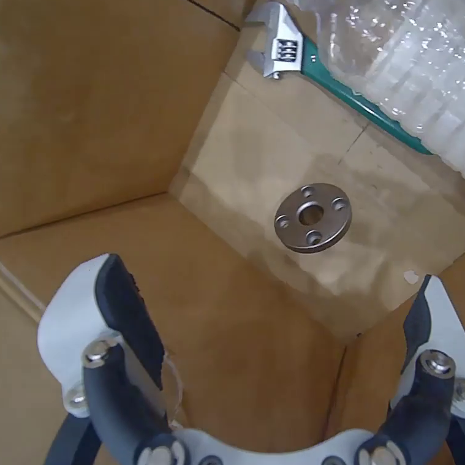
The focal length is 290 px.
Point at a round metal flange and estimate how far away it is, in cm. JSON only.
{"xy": [314, 217], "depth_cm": 23.8}
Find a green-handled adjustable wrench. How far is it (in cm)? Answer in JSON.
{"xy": [287, 51], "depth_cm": 19.4}
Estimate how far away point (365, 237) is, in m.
0.234
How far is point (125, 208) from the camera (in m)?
0.243
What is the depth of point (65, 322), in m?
0.084
